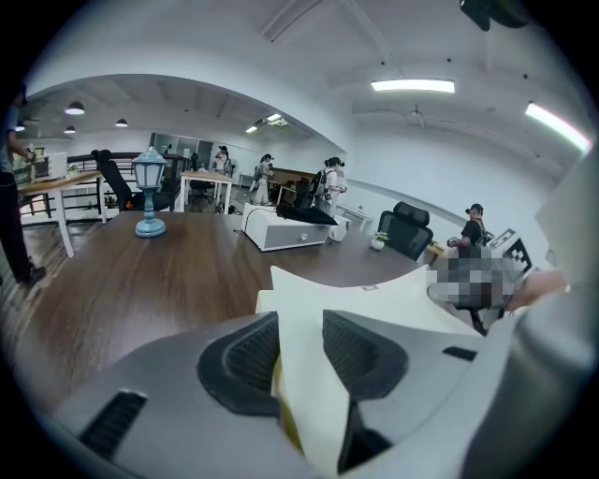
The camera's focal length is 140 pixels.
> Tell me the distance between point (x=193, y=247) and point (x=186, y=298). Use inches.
5.5 in
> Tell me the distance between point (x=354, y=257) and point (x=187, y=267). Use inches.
17.8 in
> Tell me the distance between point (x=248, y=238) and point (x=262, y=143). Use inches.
230.1 in
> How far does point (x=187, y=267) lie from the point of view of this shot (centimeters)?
20.3 cm
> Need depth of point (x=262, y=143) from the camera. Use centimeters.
466.4 cm
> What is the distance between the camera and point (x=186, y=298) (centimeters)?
15.2 cm
